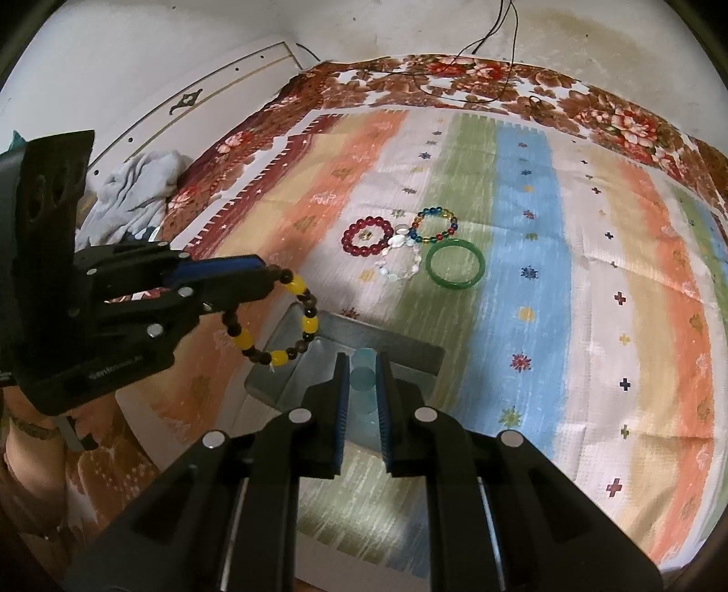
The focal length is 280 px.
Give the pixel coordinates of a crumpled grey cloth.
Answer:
(132,191)

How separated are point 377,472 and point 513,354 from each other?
0.175 metres

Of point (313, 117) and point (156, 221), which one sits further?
point (313, 117)

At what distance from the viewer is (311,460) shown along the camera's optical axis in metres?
0.066

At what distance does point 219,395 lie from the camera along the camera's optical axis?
10.78 inches

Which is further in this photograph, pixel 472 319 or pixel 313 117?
pixel 313 117

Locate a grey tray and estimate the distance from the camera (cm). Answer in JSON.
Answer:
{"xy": [405, 349], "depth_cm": 21.1}

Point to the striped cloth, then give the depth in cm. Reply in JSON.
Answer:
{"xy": [533, 273], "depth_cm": 29.7}

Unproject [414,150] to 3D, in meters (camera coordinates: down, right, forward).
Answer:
(-0.279, 0.098, 0.486)

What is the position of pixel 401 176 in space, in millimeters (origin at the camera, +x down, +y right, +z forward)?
(-199, 64, 441)

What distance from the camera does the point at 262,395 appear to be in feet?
0.656

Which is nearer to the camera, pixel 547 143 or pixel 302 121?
pixel 547 143

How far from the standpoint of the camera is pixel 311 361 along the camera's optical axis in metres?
0.213

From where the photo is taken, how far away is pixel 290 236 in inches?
15.86

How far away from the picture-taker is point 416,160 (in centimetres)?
46.3

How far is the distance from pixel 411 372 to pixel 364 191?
0.326m

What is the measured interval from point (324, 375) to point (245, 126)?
881mm

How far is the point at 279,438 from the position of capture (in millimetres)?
68

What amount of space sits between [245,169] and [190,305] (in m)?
0.593

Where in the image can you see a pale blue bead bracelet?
(364,378)

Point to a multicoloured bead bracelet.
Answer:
[435,224]

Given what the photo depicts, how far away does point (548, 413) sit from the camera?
8.13 inches

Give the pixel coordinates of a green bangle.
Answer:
[454,265]
